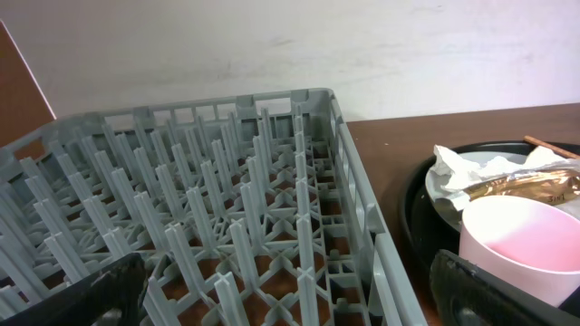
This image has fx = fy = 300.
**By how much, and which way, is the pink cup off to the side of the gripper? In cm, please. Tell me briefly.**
18.3 centimetres right to line up with the pink cup.

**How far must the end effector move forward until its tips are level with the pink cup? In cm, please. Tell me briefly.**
11.3 centimetres from the fingertips.

